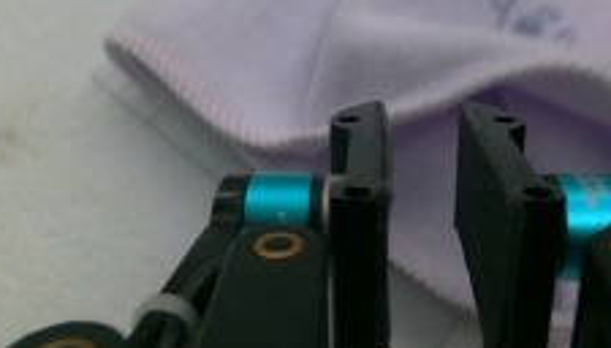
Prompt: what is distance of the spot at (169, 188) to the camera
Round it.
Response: 16 centimeters

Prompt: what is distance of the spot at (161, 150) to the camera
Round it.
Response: 16 centimeters

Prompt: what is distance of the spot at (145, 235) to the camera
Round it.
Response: 15 centimeters

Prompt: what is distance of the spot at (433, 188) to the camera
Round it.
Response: 14 centimeters

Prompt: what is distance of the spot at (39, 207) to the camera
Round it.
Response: 15 centimeters

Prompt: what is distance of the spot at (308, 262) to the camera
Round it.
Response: 7 centimeters

